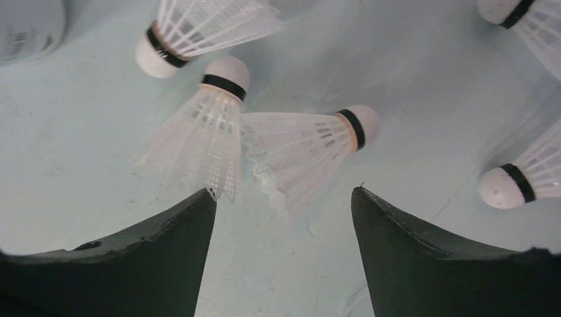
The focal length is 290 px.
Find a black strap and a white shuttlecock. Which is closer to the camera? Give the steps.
Black strap: pixel (511, 168), depth: about 17.5 cm
White shuttlecock: pixel (199, 26), depth: about 14.2 cm
Comparison: 14.2 < 17.5
Closer: white shuttlecock
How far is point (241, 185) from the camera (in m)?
0.190
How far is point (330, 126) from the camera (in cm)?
15.5
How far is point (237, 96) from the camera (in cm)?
15.9
